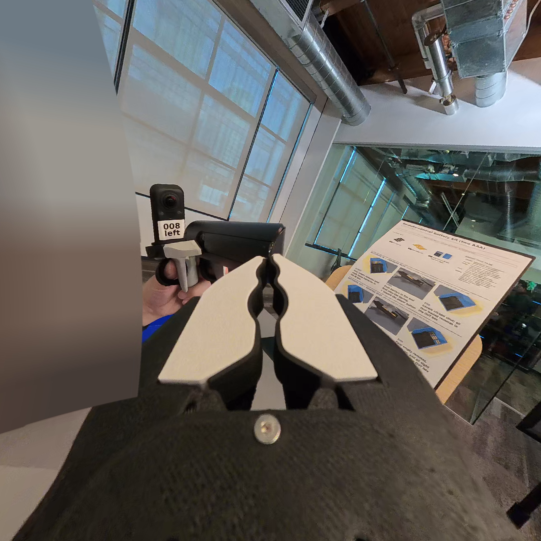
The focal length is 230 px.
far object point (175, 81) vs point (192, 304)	point (175, 81)
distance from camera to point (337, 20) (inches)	104.2
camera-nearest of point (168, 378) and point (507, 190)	point (168, 378)
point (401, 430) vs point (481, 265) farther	point (481, 265)
